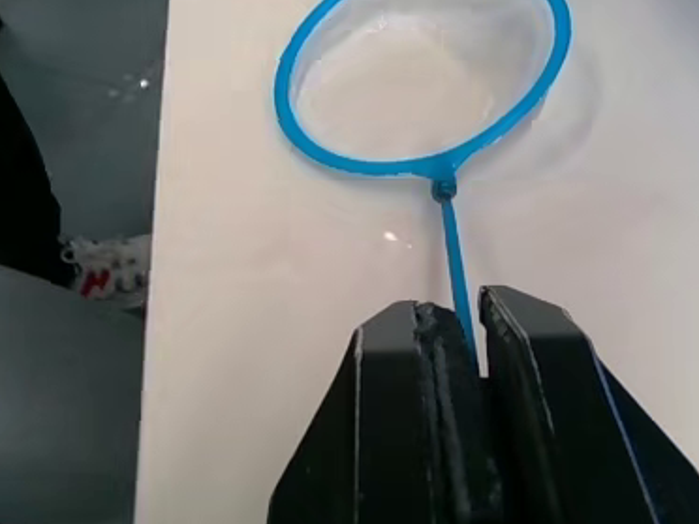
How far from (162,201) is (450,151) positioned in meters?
0.074

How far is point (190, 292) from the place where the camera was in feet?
0.557

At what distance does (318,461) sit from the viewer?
66 millimetres

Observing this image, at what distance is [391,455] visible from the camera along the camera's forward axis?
0.062 metres

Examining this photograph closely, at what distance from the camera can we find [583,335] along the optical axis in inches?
2.88

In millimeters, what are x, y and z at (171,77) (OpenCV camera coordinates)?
(-50, -52, 214)

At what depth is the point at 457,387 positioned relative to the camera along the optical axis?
6.9cm

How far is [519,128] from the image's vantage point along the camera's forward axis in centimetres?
17.1

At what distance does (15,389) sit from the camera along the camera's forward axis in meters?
0.320

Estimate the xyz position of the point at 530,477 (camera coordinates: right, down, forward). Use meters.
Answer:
(0.015, 0.018, 0.061)

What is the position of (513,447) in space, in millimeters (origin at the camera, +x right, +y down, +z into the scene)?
(15, 17, 65)

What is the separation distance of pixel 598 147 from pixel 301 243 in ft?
0.234

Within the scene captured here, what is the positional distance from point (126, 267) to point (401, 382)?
0.943 metres

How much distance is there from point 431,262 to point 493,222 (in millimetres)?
16

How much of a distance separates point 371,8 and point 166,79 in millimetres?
62

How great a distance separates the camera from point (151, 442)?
150 mm

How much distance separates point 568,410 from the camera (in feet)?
0.209
